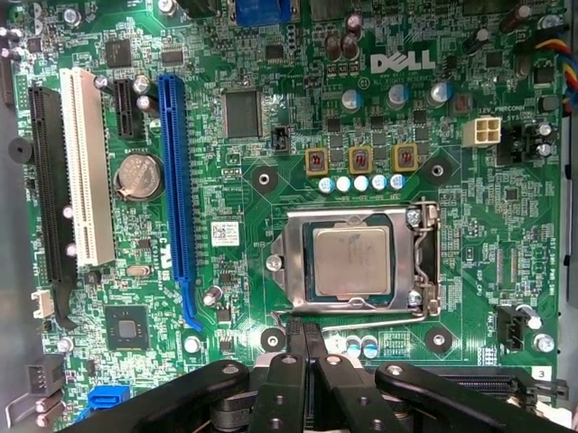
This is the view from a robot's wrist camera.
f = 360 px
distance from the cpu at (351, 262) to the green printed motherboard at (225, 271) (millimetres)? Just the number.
58

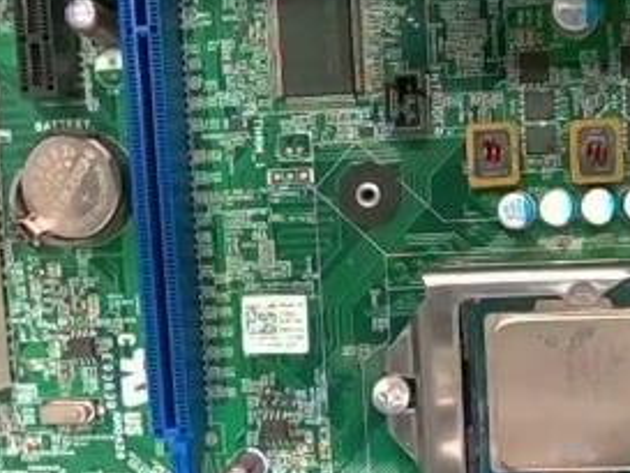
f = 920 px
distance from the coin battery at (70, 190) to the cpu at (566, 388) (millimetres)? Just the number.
101

